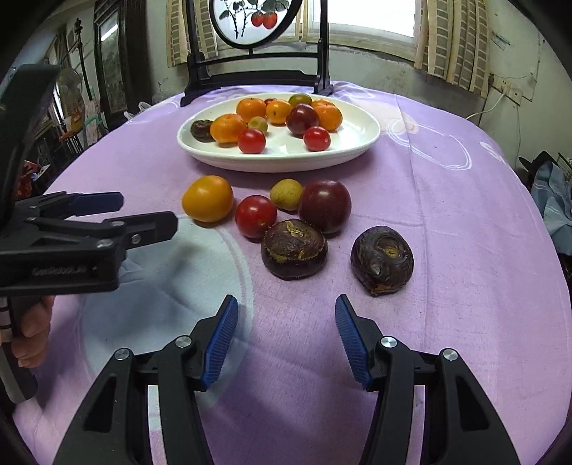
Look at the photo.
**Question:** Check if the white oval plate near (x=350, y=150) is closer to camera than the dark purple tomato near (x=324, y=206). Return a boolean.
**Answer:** false

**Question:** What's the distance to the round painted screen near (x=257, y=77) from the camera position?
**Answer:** 40.7cm

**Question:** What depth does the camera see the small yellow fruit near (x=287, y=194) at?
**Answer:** 16.6cm

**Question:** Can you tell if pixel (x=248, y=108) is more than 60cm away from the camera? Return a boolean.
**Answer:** false

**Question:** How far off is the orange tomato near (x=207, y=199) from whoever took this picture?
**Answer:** 15.2cm

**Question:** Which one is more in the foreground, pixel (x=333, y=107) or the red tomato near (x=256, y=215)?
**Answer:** the red tomato near (x=256, y=215)

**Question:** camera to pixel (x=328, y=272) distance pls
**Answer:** 14.4cm

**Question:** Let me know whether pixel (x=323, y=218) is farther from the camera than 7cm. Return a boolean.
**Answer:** true

